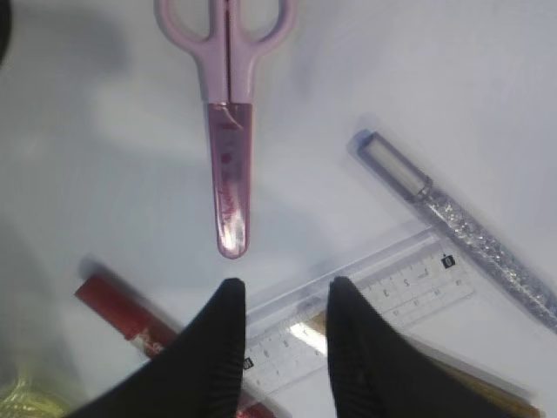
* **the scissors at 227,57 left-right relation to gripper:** left
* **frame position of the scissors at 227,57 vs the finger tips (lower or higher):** higher
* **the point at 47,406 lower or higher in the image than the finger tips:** lower
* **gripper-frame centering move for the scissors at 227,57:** 2.4 cm to the left; 6.2 cm up
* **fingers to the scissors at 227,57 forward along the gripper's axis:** 8.3 cm
